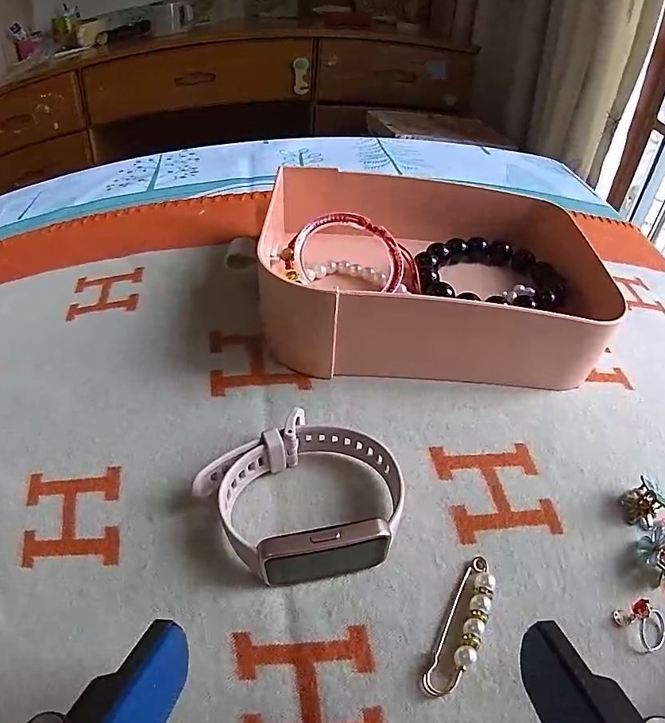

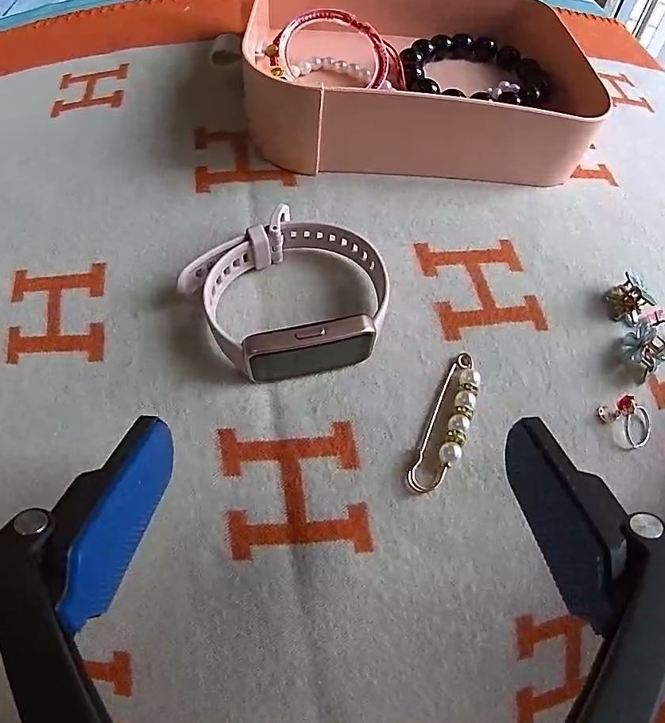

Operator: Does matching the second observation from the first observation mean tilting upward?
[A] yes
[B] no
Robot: B
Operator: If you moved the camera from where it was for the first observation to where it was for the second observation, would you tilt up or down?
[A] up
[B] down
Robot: B
